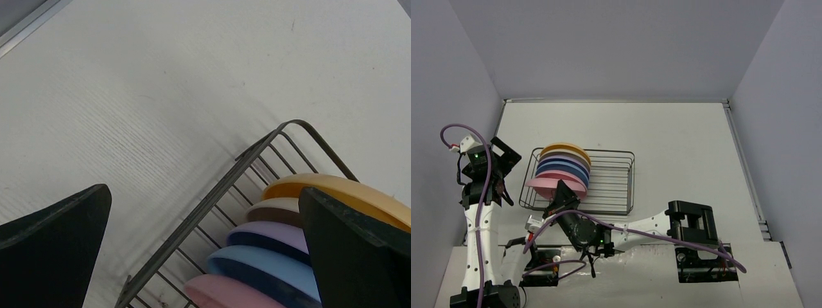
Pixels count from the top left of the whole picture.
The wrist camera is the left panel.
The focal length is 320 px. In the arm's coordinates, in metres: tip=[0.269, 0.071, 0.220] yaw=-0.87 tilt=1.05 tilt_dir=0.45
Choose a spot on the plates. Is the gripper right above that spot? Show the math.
Plates: pixel (261, 266)
Spot straight below the gripper: (136, 190)
Error right in the picture ≈ 0.066 m
Error up in the picture ≈ -0.053 m
Picture right, in the arm's axes = (cos(yaw), sin(yaw)) = (cos(-0.87), sin(-0.87)) = (0.645, -0.764)
Picture up, in the arm's axes = (-sin(yaw), cos(yaw)) = (0.764, 0.645)
Move = error right × picture right + error up × picture up = 0.066 × (0.645, -0.764) + (-0.053) × (0.764, 0.645) = (0.002, -0.085) m
New position = tip + move = (0.269, 0.071) + (0.002, -0.085) = (0.271, -0.014) m
Distance to move = √(0.002² + (-0.085)²) = 0.085 m
Lined up (within 0.02 m)? 0.085 ≥ 0.02, so no
